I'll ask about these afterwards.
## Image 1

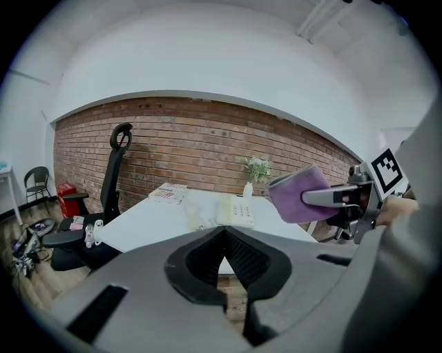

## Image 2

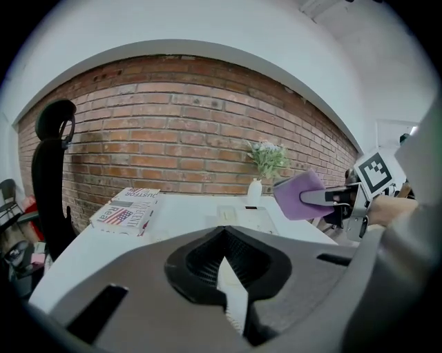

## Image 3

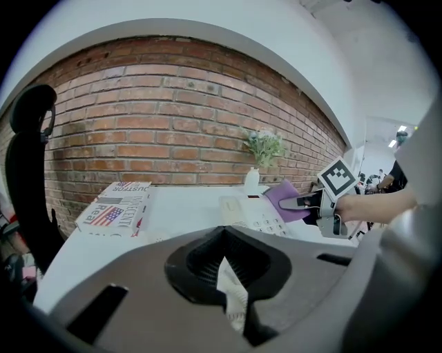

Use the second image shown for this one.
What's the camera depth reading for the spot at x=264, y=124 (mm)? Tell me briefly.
Depth: 514 mm.
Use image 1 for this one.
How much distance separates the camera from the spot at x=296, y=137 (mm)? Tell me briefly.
Around 804 mm.
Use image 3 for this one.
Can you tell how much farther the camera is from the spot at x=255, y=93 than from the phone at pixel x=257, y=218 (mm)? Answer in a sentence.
I'd say 206 mm.
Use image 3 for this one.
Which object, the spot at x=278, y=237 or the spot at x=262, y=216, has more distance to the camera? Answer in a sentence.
That's the spot at x=262, y=216.
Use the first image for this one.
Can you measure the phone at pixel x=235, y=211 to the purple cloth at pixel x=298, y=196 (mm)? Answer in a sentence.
The distance is about 310 mm.
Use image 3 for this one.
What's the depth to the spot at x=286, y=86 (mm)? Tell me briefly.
Close to 485 mm.
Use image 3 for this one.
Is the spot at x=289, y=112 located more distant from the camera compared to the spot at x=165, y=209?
yes
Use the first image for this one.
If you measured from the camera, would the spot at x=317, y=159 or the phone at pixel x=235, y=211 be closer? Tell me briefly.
the phone at pixel x=235, y=211
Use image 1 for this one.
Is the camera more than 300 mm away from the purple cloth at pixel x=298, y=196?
no
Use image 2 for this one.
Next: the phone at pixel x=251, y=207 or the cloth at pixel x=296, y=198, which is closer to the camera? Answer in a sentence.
It's the cloth.
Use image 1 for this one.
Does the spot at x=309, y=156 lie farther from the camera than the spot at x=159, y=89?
yes
